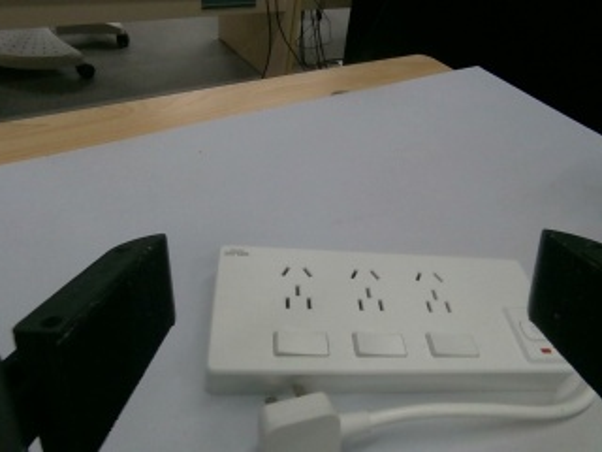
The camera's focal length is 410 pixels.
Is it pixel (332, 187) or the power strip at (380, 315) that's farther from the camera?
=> My answer is pixel (332, 187).
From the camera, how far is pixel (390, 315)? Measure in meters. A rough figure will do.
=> It's 0.24 meters away.
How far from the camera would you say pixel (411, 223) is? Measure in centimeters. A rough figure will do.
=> That's 34 centimeters.
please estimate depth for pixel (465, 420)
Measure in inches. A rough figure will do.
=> Close to 9 inches.
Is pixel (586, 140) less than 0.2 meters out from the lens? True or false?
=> false
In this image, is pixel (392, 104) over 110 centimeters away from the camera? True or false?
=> false
